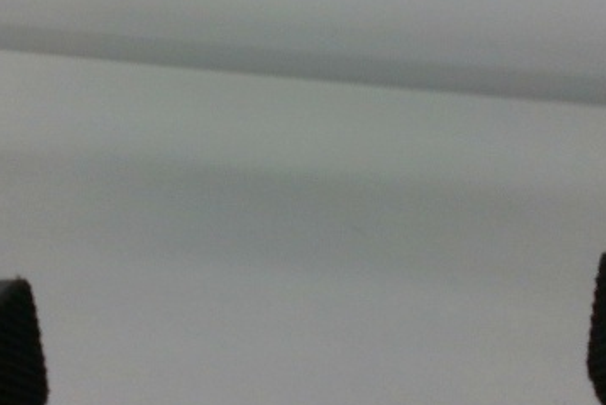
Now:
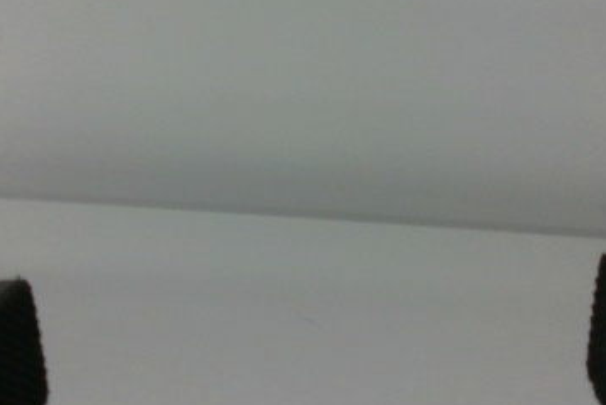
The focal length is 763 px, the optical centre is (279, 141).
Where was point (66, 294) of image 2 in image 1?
[133, 187]
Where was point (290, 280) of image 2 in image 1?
[349, 169]
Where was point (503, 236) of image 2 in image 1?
[574, 104]
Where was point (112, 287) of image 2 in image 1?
[176, 179]
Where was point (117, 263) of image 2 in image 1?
[179, 146]
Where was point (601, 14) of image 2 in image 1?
out of view
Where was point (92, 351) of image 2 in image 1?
[161, 263]
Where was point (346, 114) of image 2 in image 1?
out of view
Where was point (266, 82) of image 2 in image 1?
out of view
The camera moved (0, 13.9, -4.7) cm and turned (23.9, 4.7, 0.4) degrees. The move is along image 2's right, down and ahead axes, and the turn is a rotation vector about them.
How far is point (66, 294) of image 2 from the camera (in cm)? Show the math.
In image 1: (133, 187)
Lens distortion: small
Corrected for the turn = (133, 187) rotated by (-23.9, -4.7, -0.4) degrees = (45, 542)
Shift in y = 542 - 294 = 248 px
Pixels from centre = 542 - 141 = 401 px
Depth = (focal length * move down - pixels from centre * move ahead) / shift = (763 * 13.9 - 401 * (-4.7)) / 248 = (10605.7 - (-1884.7)) / 248 = 12490.4 / 248 = 50.4 cm
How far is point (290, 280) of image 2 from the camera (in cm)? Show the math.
In image 1: (349, 169)
Lens distortion: small
Corrected for the turn = (349, 169) rotated by (-23.9, -4.7, -0.4) degrees = (291, 512)
Shift in y = 512 - 280 = 232 px
Pixels from centre = 512 - 141 = 371 px
Depth = (focal length * move down - pixels from centre * move ahead) / shift = (763 * 13.9 - 371 * (-4.7)) / 232 = (10605.7 - (-1743.7)) / 232 = 12349.4 / 232 = 53.2 cm
